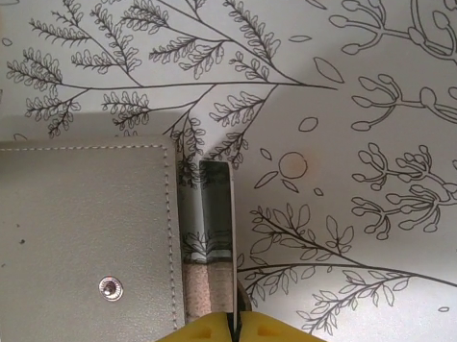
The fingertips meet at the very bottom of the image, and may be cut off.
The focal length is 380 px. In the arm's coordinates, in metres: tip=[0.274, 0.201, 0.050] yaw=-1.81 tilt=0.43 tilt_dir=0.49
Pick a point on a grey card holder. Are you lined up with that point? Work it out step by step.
Grey card holder: pixel (83, 212)
Where the gripper would land: (265, 278)
Error right in the picture ≈ -0.060 m
Error up in the picture ≈ 0.024 m
Picture right, in the arm's axes = (cos(yaw), sin(yaw)) = (cos(-1.81), sin(-1.81)) = (-0.237, -0.972)
Picture up, in the arm's axes = (-sin(yaw), cos(yaw)) = (0.972, -0.237)
Move = error right * picture right + error up * picture up = -0.060 * (-0.237, -0.972) + 0.024 * (0.972, -0.237) = (0.038, 0.053) m
Goal = tip + move = (0.274, 0.201) + (0.038, 0.053) = (0.312, 0.254) m
Length of the move = sqrt(0.038^2 + 0.053^2) = 0.065 m
Lined up (within 0.02 m)? 0.065 >= 0.02, so no
